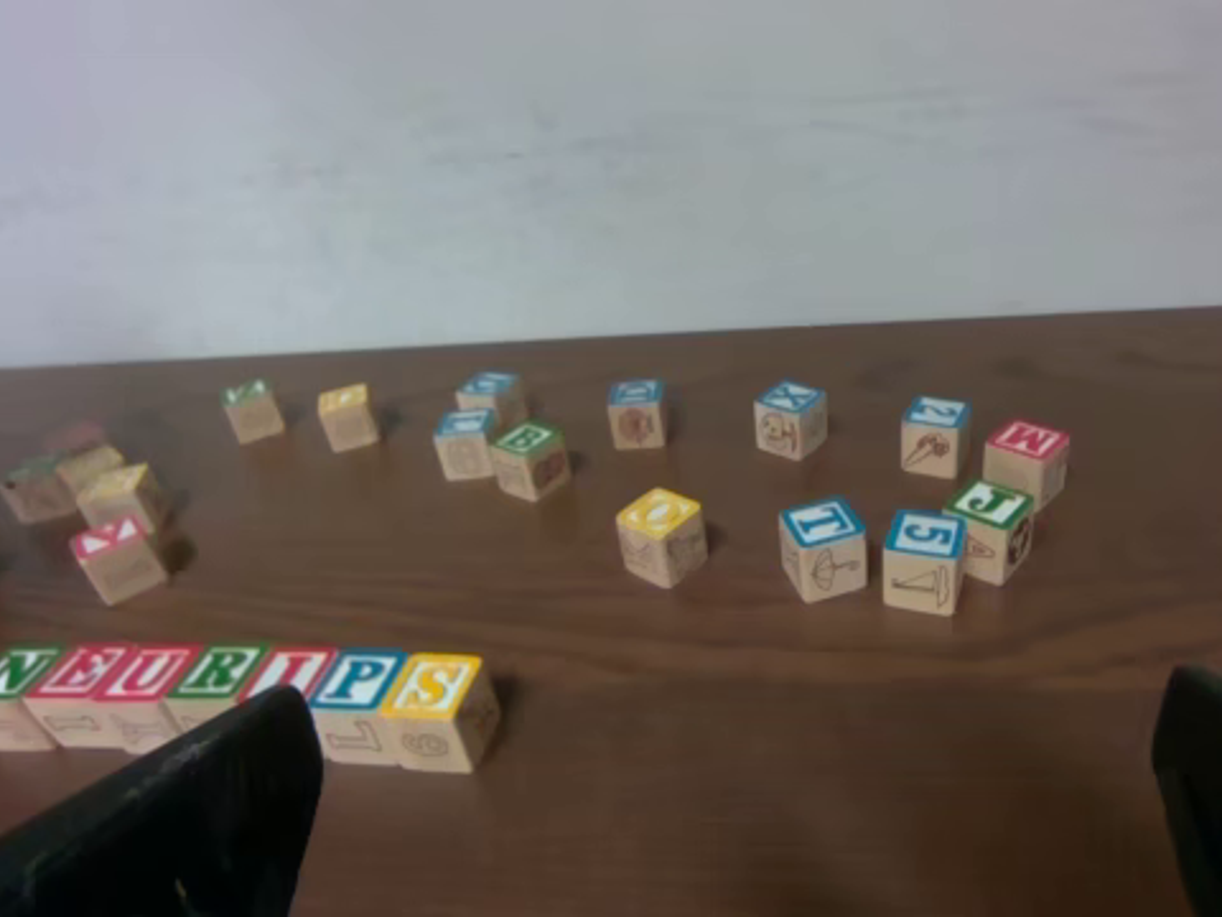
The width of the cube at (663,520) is 4 centimeters.
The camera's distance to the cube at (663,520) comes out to 37 centimeters.
